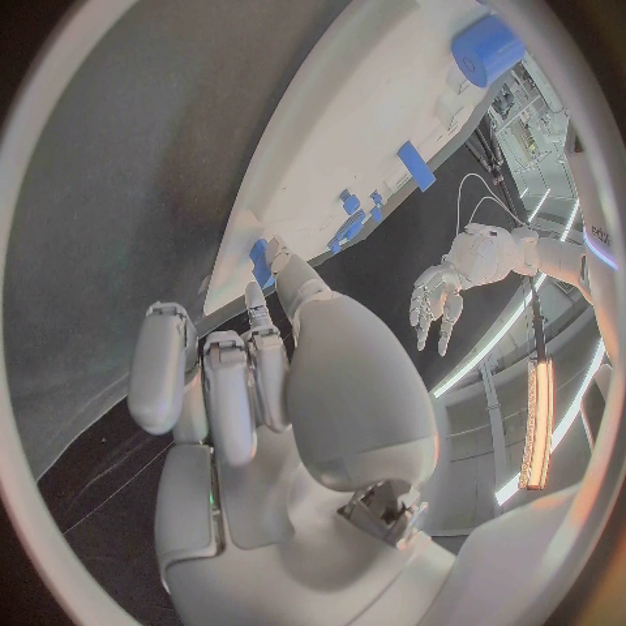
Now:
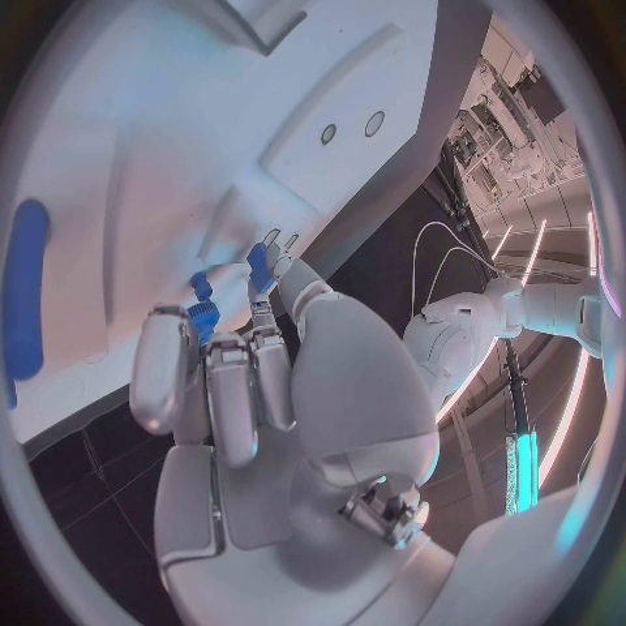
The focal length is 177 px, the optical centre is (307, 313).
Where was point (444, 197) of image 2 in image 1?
[482, 154]
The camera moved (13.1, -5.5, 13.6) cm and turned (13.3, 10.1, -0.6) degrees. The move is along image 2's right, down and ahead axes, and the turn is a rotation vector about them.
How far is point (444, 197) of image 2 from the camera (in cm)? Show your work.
In image 1: (482, 154)
Lens distortion: too large to triangulate
Depth by eye ≈ 50.3 cm
